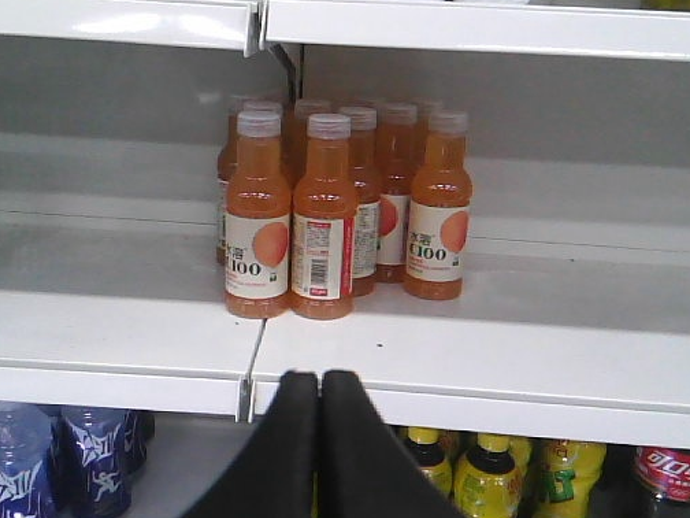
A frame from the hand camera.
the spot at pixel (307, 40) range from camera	45.8 centimeters.
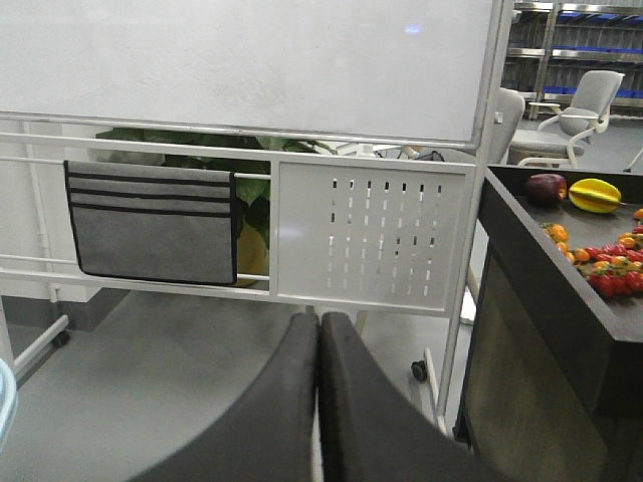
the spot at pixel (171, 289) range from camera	126.6 centimeters.
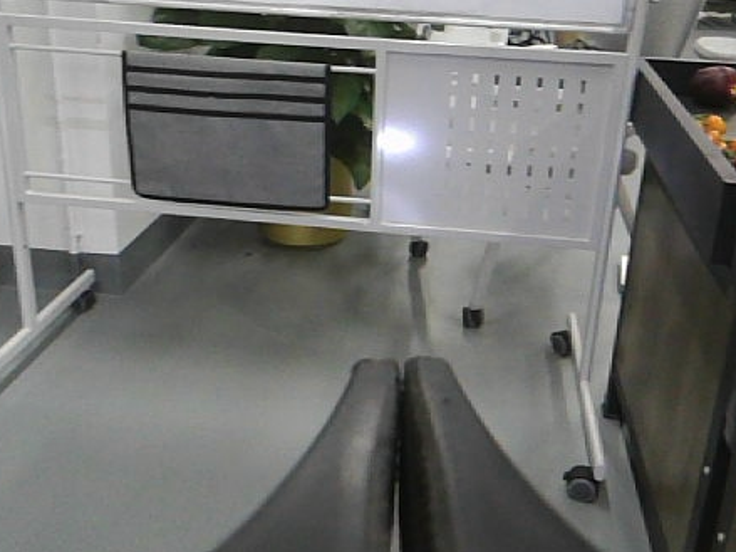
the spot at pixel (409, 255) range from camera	252.6 centimeters.
